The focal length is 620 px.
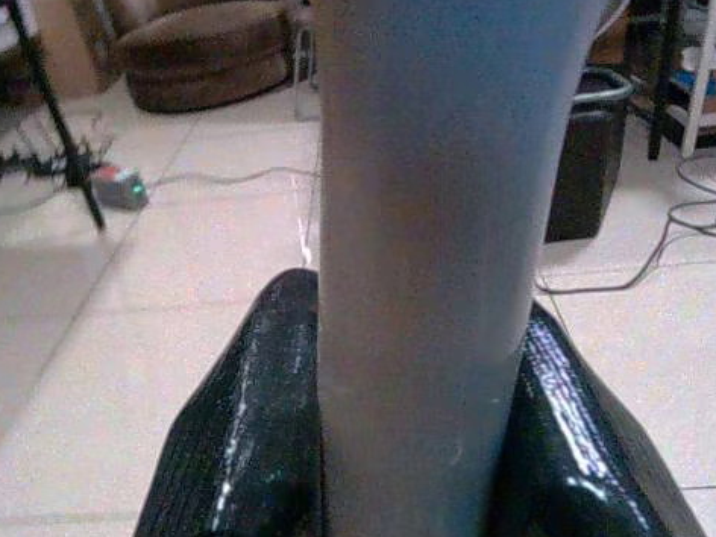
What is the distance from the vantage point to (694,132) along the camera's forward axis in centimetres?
148.2

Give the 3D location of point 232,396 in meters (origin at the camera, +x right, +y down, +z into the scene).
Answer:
(-0.012, 0.013, 0.061)

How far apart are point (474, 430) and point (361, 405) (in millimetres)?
11

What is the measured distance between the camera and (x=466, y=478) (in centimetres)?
6.4

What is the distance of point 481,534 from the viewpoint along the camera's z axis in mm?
70

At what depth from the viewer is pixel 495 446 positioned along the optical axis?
0.064m

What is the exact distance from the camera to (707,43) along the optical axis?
138.4cm

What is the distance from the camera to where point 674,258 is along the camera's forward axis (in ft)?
3.967

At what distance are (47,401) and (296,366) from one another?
1165 millimetres

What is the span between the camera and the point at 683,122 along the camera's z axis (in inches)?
59.21

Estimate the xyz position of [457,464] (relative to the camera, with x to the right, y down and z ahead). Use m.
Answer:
(0.010, 0.019, 0.062)

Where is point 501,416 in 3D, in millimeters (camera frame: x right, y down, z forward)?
(14, 15, 62)

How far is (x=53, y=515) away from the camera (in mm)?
892

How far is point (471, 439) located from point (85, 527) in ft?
3.172

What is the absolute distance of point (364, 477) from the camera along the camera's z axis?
0.064 m

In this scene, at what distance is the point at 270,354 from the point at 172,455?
0.015 metres

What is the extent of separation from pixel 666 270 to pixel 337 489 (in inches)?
49.55
